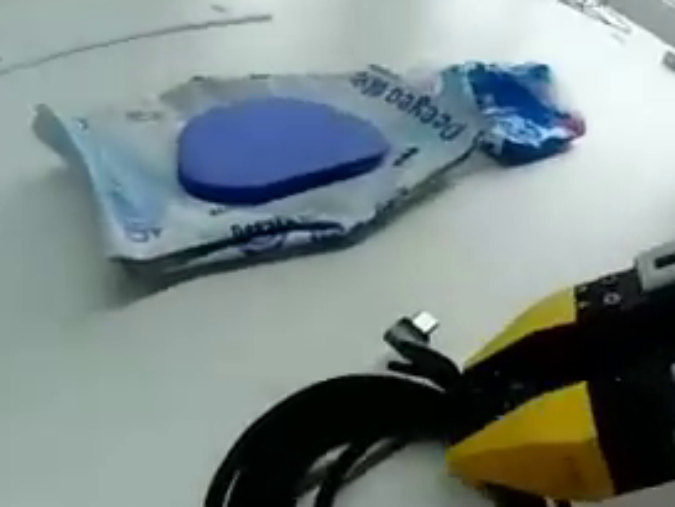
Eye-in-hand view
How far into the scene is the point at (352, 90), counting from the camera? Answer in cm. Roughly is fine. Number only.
32

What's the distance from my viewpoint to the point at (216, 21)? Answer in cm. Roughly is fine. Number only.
41

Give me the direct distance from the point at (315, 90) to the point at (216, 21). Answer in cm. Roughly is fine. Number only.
17

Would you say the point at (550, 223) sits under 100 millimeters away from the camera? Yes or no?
No.

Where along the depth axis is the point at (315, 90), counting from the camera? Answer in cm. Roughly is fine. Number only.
30

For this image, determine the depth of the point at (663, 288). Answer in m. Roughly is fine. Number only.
0.13

